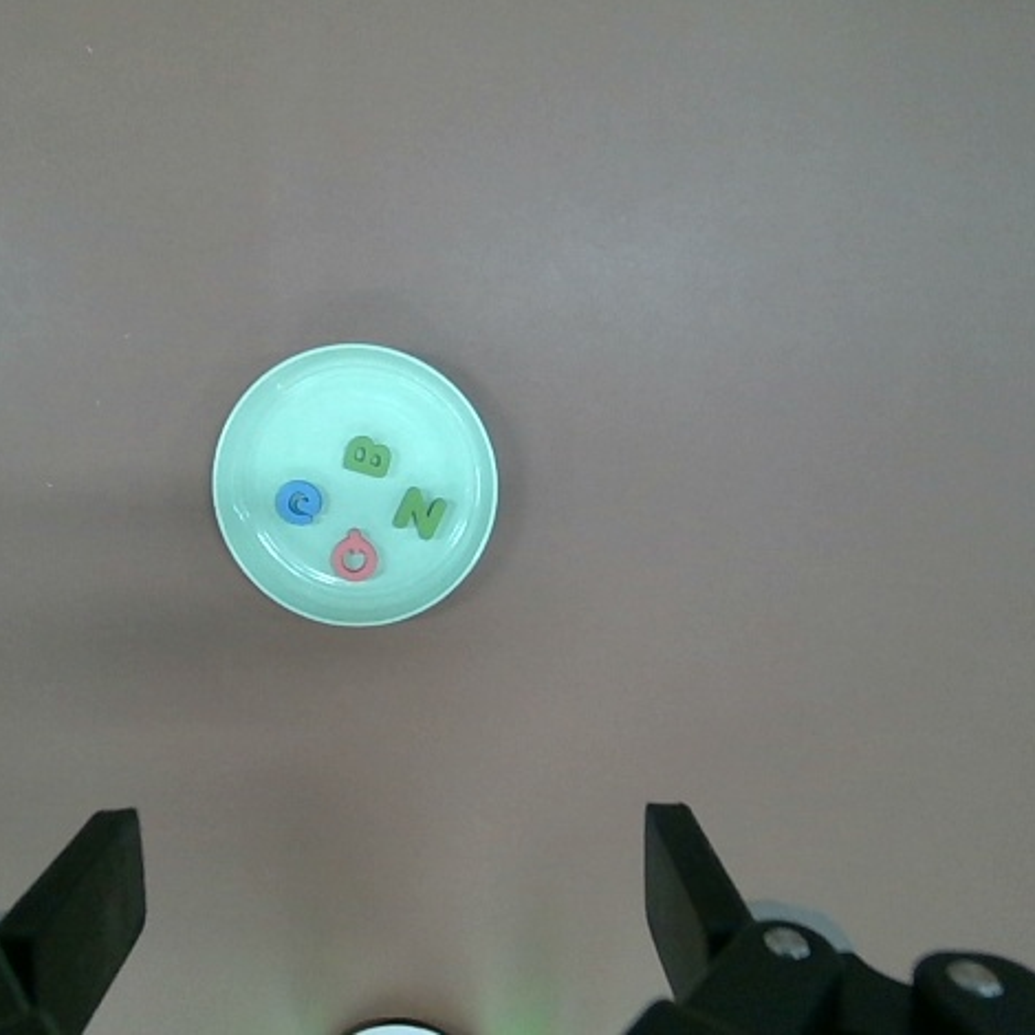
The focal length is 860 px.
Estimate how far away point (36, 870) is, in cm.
67.6
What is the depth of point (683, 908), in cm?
12.1
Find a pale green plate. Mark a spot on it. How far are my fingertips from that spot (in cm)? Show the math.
Where the fingertips would meet: at (393, 820), depth ≈ 16.4 cm
Pale green plate: at (263, 575), depth ≈ 61.1 cm
Ahead = object depth - fingertip depth = 61.1 - 16.4 = 44.7 cm
Right of the fingertips ≈ -12.3 cm
Down from the fingertips ≈ -1.3 cm
Distance = sqrt(ahead^2 + right^2 + down^2) = sqrt(44.7^2 + (-12.3)^2 + (-1.3)^2) = 46.4 cm
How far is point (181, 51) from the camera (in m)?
0.57
